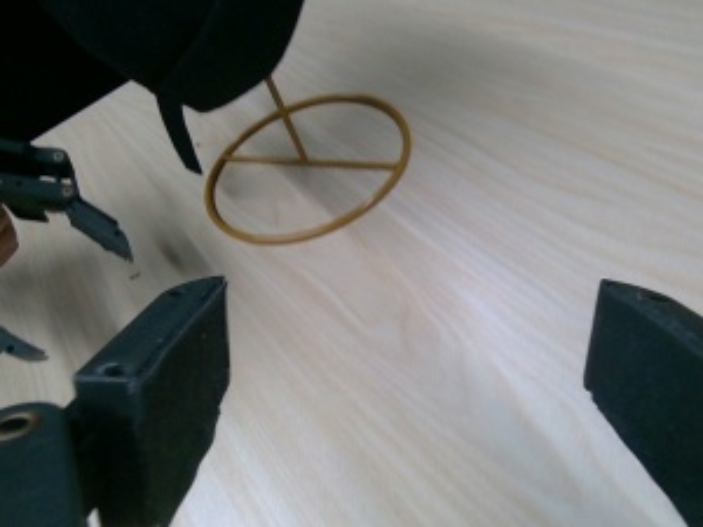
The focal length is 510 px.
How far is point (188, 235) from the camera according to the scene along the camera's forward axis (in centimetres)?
37.0

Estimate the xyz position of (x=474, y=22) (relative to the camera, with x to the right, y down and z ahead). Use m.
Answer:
(0.108, -0.211, 0.444)

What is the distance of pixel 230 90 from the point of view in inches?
9.45

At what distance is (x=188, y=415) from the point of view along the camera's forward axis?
7.7cm

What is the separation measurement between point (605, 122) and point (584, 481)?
22.5 cm

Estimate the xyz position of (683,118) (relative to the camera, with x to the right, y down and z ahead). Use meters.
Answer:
(0.201, -0.088, 0.305)

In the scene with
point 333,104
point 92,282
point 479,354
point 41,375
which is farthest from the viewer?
point 333,104

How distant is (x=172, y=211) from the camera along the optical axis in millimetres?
394

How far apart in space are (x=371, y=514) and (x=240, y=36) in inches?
8.16

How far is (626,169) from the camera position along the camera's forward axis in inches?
11.50

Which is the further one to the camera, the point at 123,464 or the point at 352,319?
the point at 352,319

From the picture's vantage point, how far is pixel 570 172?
30.4 centimetres

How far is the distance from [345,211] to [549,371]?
0.165m

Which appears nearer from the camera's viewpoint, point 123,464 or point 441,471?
point 123,464

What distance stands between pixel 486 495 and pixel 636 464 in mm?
60

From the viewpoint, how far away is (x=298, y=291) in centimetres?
30.6

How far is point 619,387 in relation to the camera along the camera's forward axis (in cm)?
8.7

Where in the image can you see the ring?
(308, 169)
